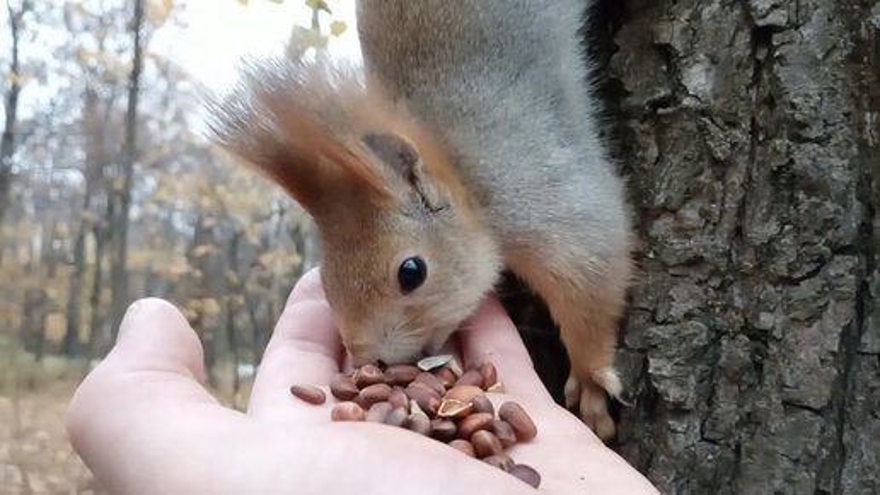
**Question:** how long the pile of nuts near [435, 407] in real life
**Answer:** 0.060 meters.

**Question:** Quick one: depth of the pile of nuts near [435, 407]?
**Answer:** 0.412 meters.

